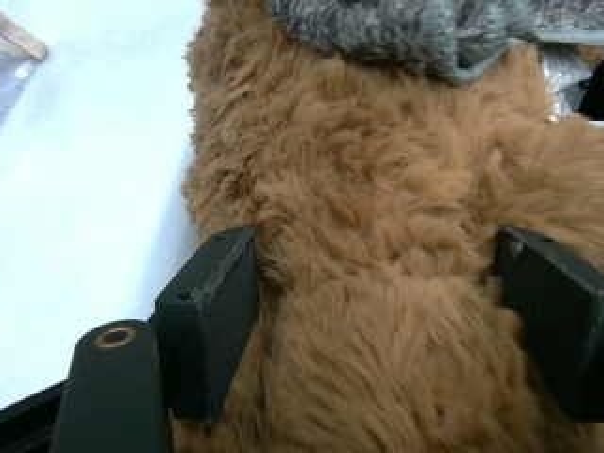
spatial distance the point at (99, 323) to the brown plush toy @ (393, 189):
0.15 metres.
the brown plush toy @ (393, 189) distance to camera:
0.10 metres.
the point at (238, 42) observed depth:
0.13 metres.
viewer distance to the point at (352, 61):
0.11 metres.
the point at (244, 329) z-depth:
0.08 metres.
